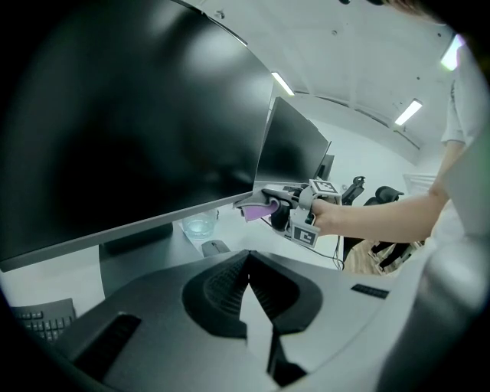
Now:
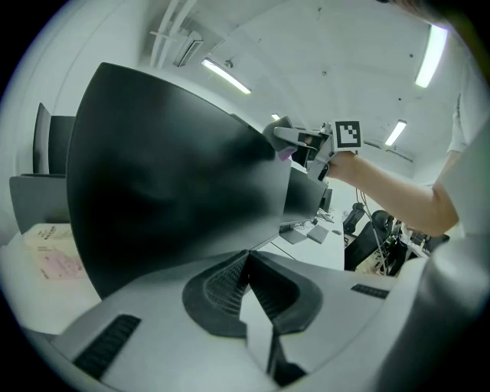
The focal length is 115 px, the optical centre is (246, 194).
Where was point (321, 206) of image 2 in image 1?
[320, 174]
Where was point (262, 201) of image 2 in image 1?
[194, 112]
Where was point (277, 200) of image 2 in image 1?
[243, 128]
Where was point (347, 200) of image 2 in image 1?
[347, 174]
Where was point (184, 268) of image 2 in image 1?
on the gripper
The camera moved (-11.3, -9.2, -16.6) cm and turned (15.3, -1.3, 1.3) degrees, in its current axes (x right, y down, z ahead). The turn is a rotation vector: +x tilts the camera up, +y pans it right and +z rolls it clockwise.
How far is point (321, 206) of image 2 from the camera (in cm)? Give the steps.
In image 1: (320, 174)
Lens distortion: too large to triangulate
Estimated depth ≈ 152.4 cm
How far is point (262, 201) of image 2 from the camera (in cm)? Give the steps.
In image 1: (194, 112)
Lens distortion: too large to triangulate
Estimated depth ≈ 32.2 cm
